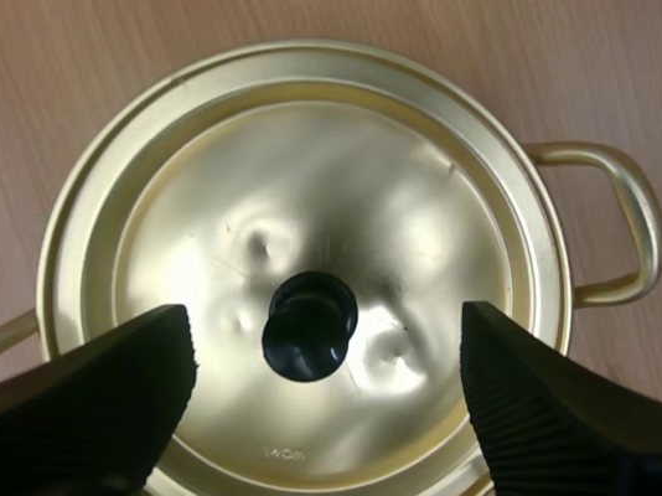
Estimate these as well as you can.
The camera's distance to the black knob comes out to 0.13m.
